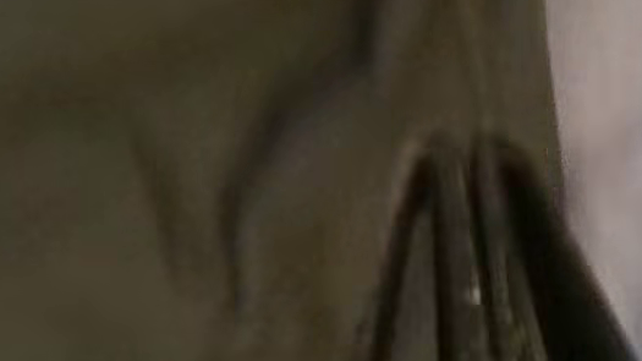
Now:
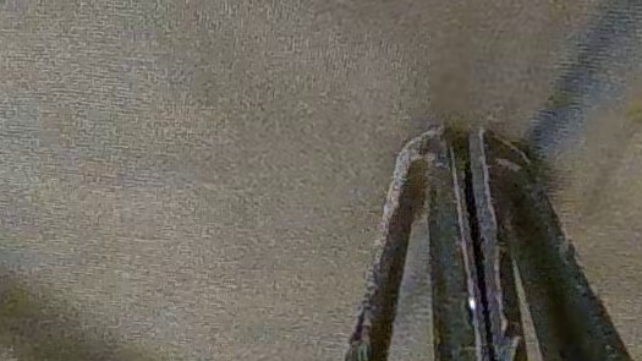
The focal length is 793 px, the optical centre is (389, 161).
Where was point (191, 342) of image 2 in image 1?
out of view
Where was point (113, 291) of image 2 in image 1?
out of view
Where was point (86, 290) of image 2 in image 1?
out of view
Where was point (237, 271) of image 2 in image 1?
out of view
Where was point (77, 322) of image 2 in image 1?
out of view
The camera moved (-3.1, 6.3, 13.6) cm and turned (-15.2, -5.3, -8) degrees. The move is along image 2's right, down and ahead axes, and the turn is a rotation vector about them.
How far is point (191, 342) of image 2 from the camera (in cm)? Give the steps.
Same point in image 1: out of view, so can't triangulate
Estimated depth ≈ 15.9 cm
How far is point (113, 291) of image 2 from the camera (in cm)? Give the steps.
Same point in image 1: out of view, so can't triangulate
Estimated depth ≈ 15.7 cm
